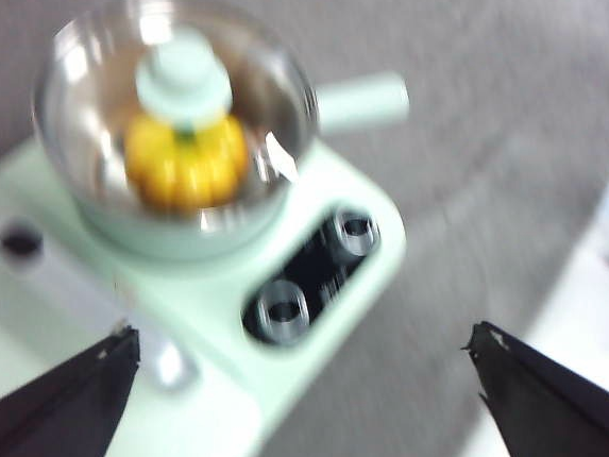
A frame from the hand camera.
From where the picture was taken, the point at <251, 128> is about 32.2 centimetres away.
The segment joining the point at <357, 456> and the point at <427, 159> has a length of 27.7 centimetres.
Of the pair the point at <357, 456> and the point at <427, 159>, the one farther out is the point at <427, 159>.
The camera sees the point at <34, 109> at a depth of 25.6 centimetres.
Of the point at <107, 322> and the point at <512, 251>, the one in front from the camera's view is the point at <107, 322>.
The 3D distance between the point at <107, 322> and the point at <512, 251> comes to 36.6 centimetres.
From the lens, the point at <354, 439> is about 37.0 centimetres away.
